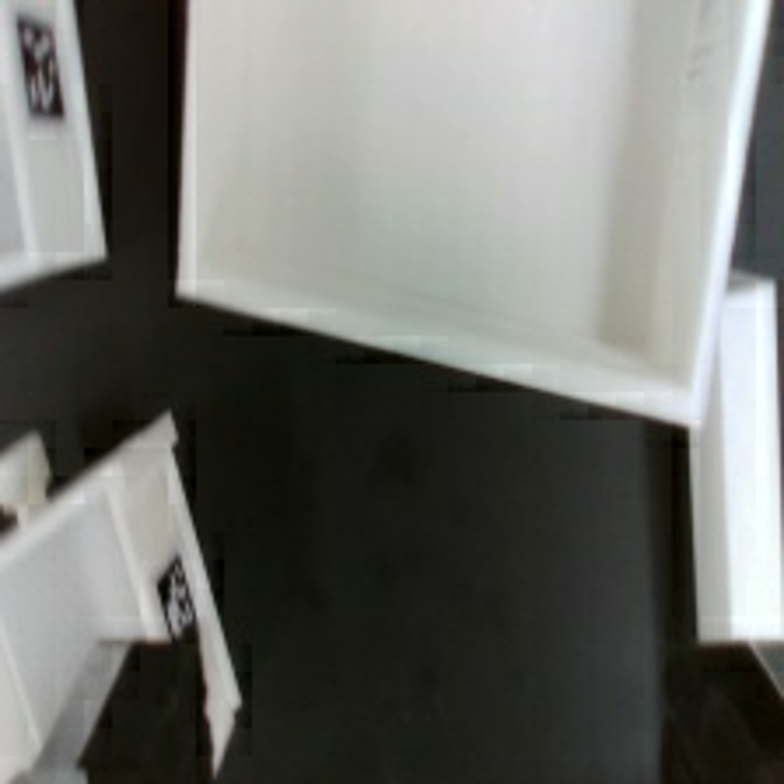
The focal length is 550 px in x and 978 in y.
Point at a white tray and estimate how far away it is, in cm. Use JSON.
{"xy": [540, 194], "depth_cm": 14.0}
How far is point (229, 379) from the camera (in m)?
0.247
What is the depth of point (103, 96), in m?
0.236
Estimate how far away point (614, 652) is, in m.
0.251
